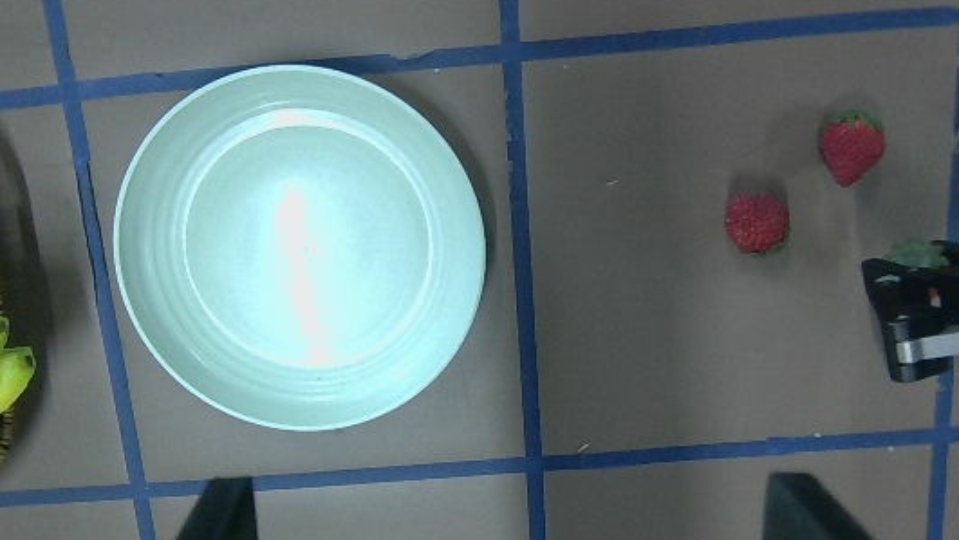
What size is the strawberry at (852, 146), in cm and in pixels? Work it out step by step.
Actual span ≈ 3.1 cm
Edges: (828, 121), (871, 165)
Span in pixels = √((871 − 828)² + (165 − 121)²) = 62 px
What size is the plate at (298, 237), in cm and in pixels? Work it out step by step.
Actual span ≈ 19.7 cm
Edges: (114, 247), (484, 247)
Span in pixels = 484 − 114 = 370 px
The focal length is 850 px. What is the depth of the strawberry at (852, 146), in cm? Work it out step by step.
Distance from the camera = focal length × actual span ÷ span in pixels = 850 × 3.1 ÷ 62 = 42.5 cm
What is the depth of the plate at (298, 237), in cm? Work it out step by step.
Distance from the camera = focal length × actual span ÷ span in pixels = 850 × 19.7 ÷ 370 = 45.3 cm
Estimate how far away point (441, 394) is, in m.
0.491
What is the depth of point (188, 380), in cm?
46.4
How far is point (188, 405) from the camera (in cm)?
49.5
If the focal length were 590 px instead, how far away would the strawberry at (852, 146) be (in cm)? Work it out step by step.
Distance from the camera = focal length × actual span ÷ span in pixels = 590 × 3.1 ÷ 62 = 29.5 cm
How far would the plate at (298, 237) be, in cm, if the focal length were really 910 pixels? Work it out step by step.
Distance from the camera = focal length × actual span ÷ span in pixels = 910 × 19.7 ÷ 370 = 48.5 cm
